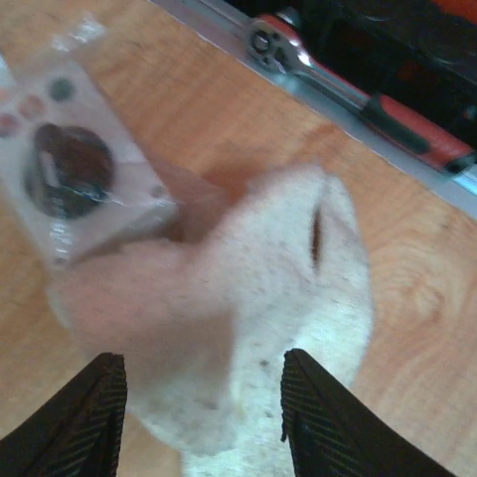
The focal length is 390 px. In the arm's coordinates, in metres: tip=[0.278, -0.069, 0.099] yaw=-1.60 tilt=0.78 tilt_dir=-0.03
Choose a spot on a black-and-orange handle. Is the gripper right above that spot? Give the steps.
Black-and-orange handle: pixel (394, 119)
Where the gripper would land: (206, 367)
Gap right in the picture: about 0.105 m
Gap up in the picture: about 0.131 m
Picture right, in the arm's axes = (cos(yaw), sin(yaw)) = (cos(-1.60), sin(-1.60)) = (-0.029, -1.000)
Picture up, in the arm's axes = (-sin(yaw), cos(yaw)) = (1.000, -0.029)
Move = gap right * picture right + gap up * picture up = 0.105 * (-0.029, -1.000) + 0.131 * (1.000, -0.029) = (0.128, -0.109) m
Goal = tip + move = (0.278, -0.069) + (0.128, -0.109) = (0.406, -0.178) m
Length of the move = sqrt(0.128^2 + (-0.109)^2) = 0.168 m
Lined up (within 0.02 m)? 0.168 >= 0.02, so no
